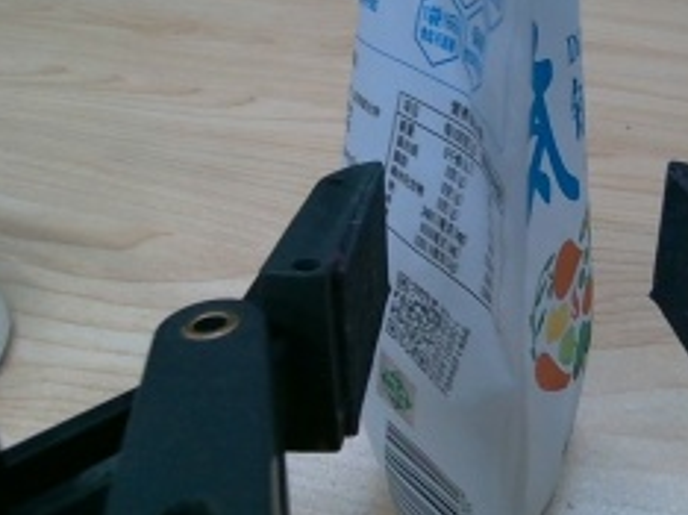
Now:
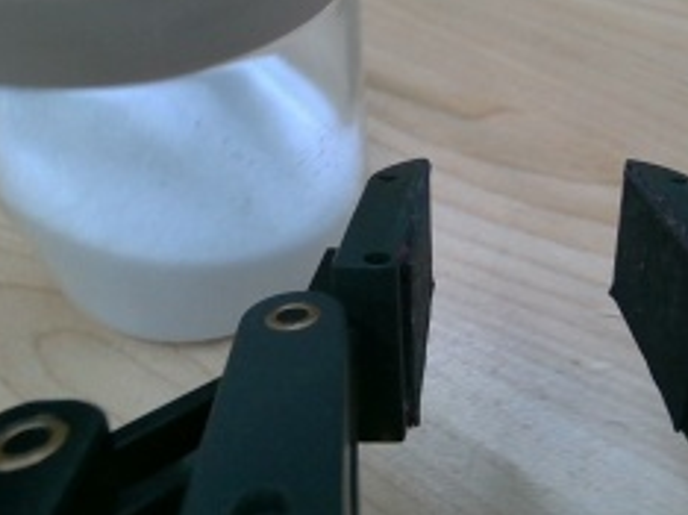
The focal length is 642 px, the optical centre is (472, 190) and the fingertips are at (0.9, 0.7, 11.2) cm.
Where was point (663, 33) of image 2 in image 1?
[312, 139]
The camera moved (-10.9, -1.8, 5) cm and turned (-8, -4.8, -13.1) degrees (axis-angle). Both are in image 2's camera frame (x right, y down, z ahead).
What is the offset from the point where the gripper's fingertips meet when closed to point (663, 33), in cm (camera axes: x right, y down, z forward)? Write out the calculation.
In image 1: (312, 139)
Lens distortion: small
Without the rotation = (312, 139) rotated by (8, 4.8, 13.1) degrees = (391, 20)
Shift in x = 391 - 663 = -272 px
Pixels from centre = 391 - 472 = -81 px
Depth = (focal length × move right - pixels from centre × move ahead) / shift = (642 × (-10.9) - (-81) × 5) / (-272) = (-6997.8 - (-405)) / (-272) = -6592.8 / (-272) = 24.2 cm
Right of the camera = (x - centre x) × depth / focal length = (663 - 472) × 24.2 / 642 = 7.2 cm
Down from the camera = (y - centre y) × depth / focal length = (33 - 190) × 24.2 / 642 = -5.9 cm
From the fingertips = (right, down, depth) - fingertips = (7.2, -5.9, 24.2) - (0.9, 0.7, 11.2) = (6.3, -6.6, 13.0) cm
Between the fingers? no
